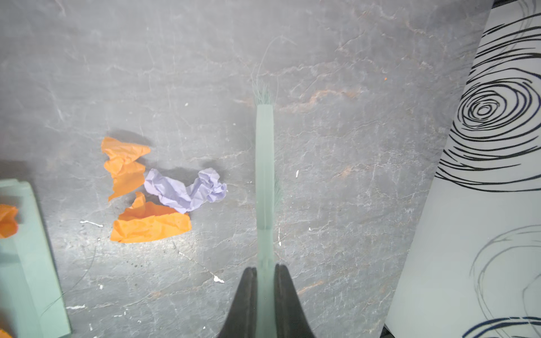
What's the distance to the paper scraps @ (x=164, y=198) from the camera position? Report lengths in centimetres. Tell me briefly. Somewhere near 16.4 cm.
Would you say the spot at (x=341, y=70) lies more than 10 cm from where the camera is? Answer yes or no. yes
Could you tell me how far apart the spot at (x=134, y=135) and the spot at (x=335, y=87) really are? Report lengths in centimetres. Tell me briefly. Looks like 22.4 cm.
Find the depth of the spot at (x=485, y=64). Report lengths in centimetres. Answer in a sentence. It's about 39.5 cm away.
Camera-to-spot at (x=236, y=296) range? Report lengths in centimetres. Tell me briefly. Roughly 7.3 cm.
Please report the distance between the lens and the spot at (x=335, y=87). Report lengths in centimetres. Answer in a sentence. The camera is 23.7 cm from the spot at (x=335, y=87).
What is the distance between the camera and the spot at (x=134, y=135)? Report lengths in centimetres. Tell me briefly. Maybe 16.0 cm.
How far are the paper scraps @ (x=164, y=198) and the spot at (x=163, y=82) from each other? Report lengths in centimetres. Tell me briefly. roughly 9.3 cm
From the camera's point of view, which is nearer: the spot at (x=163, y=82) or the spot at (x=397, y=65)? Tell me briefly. Looks like the spot at (x=163, y=82).
